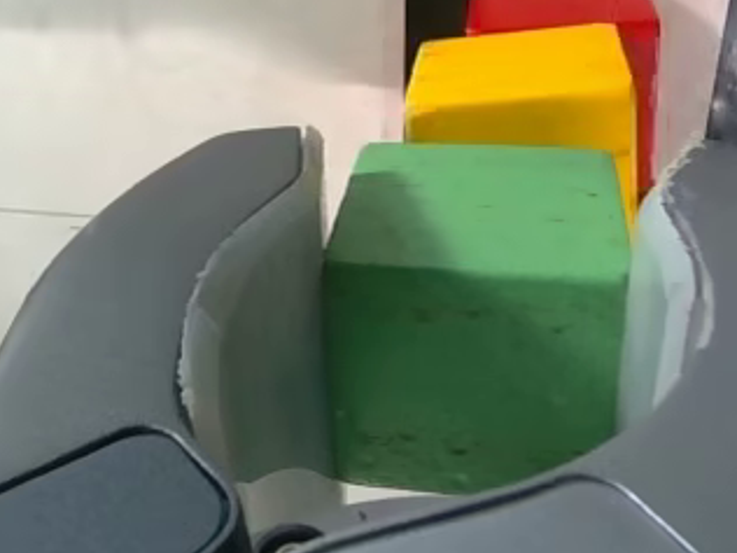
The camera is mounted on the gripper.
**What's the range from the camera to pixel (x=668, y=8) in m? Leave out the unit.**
0.223

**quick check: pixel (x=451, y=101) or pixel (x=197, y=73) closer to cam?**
pixel (x=451, y=101)

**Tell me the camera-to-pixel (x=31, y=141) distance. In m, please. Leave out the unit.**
0.269

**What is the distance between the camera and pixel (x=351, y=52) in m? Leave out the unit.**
0.240

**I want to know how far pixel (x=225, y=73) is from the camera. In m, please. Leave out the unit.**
0.248

